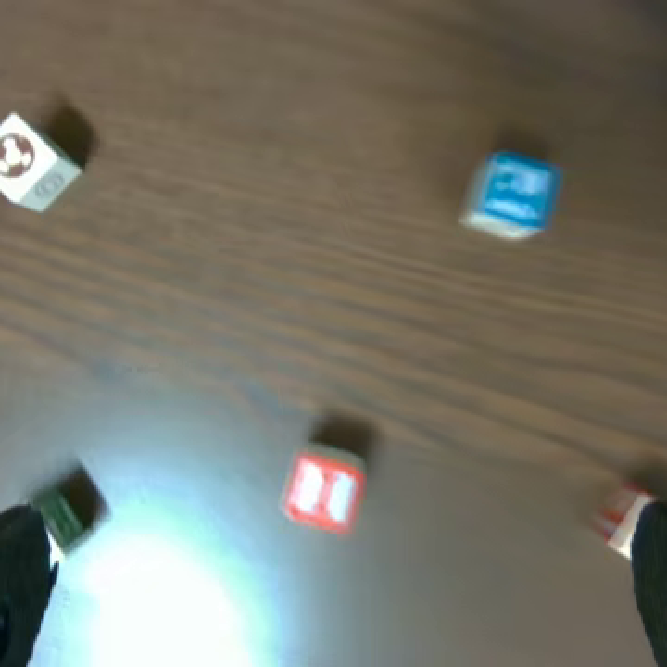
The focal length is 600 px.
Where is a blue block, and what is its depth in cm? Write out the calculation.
Location: (515, 184)
Edge pixels: (499, 236), (525, 157)
Span in the image = sqrt((525 - 499)**2 + (236 - 157)**2) = 83 px
Actual span ~ 3.8 cm
Depth = focal length * actual span / span in the image = 600 * 3.8 / 83 = 27.5 cm
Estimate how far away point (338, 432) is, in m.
0.308
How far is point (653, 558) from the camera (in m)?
0.087
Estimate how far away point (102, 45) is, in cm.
31.0
